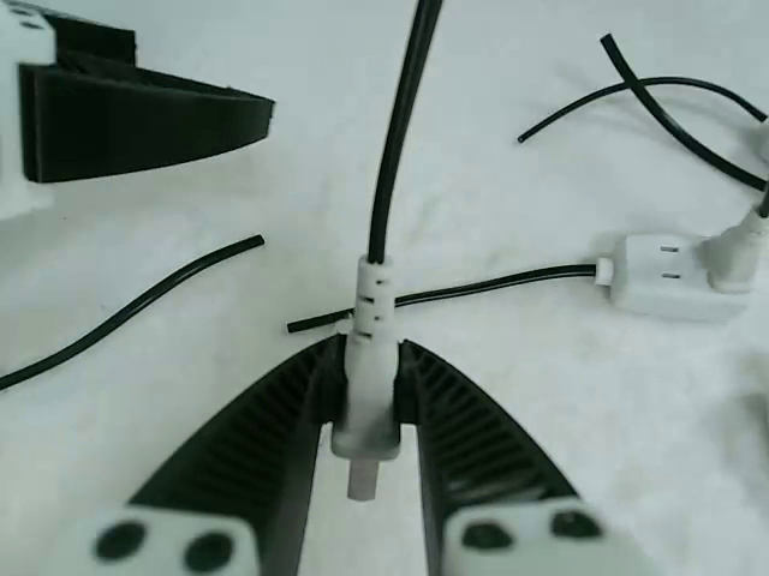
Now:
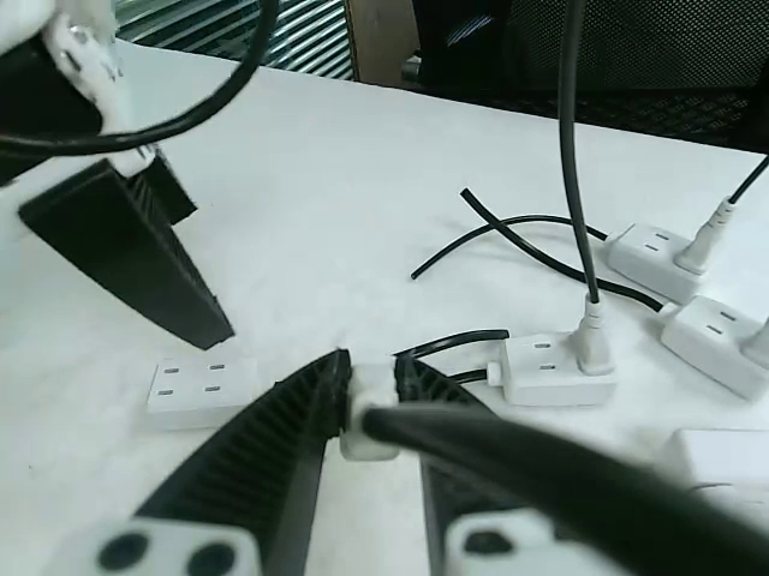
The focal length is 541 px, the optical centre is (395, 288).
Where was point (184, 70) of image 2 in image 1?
out of view
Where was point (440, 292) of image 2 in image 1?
[551, 163]
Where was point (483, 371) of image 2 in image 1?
[592, 266]
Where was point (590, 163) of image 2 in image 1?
[759, 15]
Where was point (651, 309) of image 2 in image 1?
out of view
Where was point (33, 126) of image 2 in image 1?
out of view
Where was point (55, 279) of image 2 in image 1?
hidden
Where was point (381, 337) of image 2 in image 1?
[473, 212]
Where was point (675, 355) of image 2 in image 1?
out of view
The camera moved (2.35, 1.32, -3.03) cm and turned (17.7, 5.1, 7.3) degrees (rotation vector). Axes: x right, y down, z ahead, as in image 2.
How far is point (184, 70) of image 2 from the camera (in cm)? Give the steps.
In image 1: out of view, so can't triangulate
Depth ≈ 56.5 cm
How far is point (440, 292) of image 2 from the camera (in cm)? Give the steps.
In image 1: (551, 163)
Lens distortion: small
Corrected for the turn = (551, 163) rotated by (-17.7, -5.1, -7.3) degrees = (491, 318)
Shift in x = 491 - 440 = 51 px
Pixels from centre = 491 - 395 = 96 px
Depth = (focal length × move right - pixels from centre × move ahead) / shift = (541 × 2.35 - 96 × (-3.03)) / 51 = (1271.35 - (-290.88)) / 51 = 1562.23 / 51 = 30.6 cm
